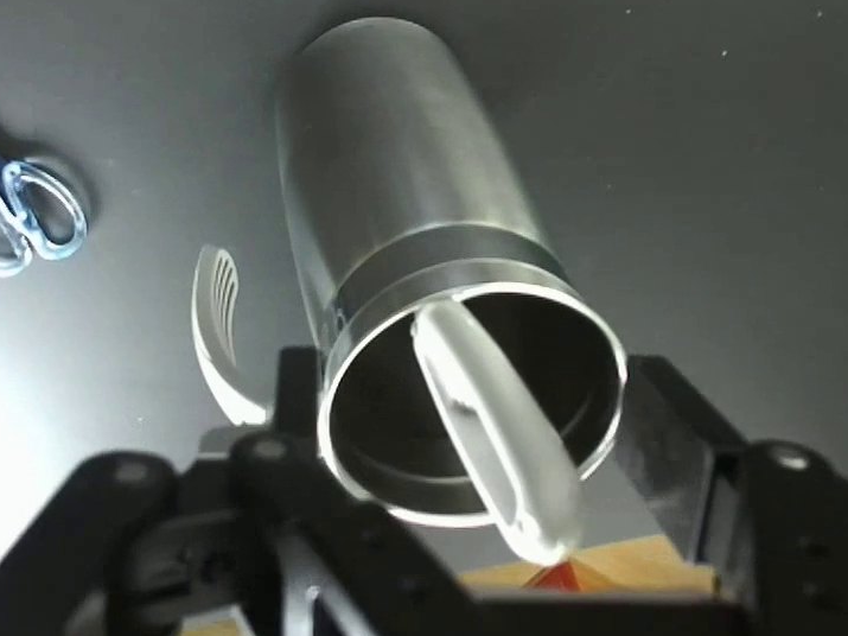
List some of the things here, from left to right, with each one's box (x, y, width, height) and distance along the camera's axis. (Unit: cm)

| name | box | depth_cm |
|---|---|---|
| silver metal cup | [193, 18, 433, 509] | 26.1 |
| white plastic utensil | [412, 299, 172, 266] | 15.8 |

